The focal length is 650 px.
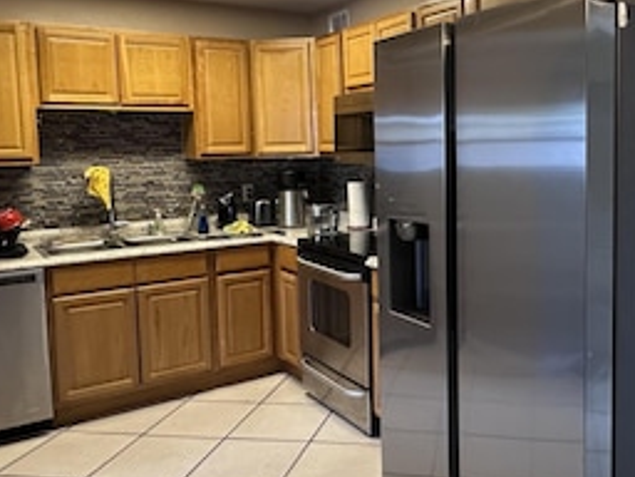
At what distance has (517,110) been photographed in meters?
1.54

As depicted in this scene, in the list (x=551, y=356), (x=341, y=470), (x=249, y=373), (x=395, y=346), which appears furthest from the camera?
(x=249, y=373)

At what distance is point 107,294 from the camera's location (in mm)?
3781

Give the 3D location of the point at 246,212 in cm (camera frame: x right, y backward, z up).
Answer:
(-44, -476, 21)

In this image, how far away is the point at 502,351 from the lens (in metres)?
1.69

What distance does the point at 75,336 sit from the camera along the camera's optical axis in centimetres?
373

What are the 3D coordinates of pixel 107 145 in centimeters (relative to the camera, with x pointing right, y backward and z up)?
(-126, -437, 61)

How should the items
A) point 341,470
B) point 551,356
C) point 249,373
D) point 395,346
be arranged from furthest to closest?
point 249,373, point 341,470, point 395,346, point 551,356

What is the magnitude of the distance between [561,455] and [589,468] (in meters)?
0.08

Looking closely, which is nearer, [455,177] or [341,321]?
[455,177]

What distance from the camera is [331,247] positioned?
348 cm

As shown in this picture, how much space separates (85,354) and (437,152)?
2.60 meters

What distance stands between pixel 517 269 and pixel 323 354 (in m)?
2.16

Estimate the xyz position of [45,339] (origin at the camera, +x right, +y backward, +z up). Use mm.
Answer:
(-1317, -3651, -488)

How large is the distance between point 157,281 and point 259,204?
0.99m

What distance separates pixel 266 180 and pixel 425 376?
3022 millimetres

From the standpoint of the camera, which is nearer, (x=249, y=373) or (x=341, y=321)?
(x=341, y=321)

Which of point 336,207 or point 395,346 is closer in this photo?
point 395,346

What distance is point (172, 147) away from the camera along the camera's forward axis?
4.54 m

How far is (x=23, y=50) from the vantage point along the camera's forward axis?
3.81 meters

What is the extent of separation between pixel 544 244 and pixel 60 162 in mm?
3492

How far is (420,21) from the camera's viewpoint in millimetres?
3265

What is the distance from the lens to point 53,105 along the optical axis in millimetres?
3954
